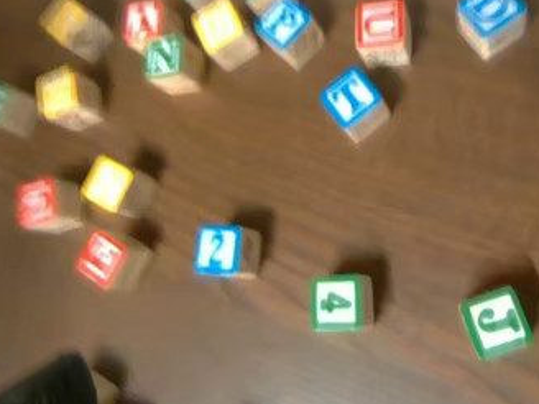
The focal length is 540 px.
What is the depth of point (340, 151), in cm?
35.3
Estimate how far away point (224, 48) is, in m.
0.366
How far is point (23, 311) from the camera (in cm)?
39.8
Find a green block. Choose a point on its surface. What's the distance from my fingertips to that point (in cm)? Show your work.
Where the fingertips would meet: at (344, 379), depth: about 9.5 cm
Green block: at (493, 316), depth: about 28.1 cm
Ahead = object depth - fingertip depth = 28.1 - 9.5 = 18.6 cm
Right of the fingertips: about 7.8 cm
Down from the fingertips: about 3.5 cm
Straight-line distance = sqrt(ahead^2 + right^2 + down^2) = sqrt(18.6^2 + 7.8^2 + 3.5^2) = 20.5 cm
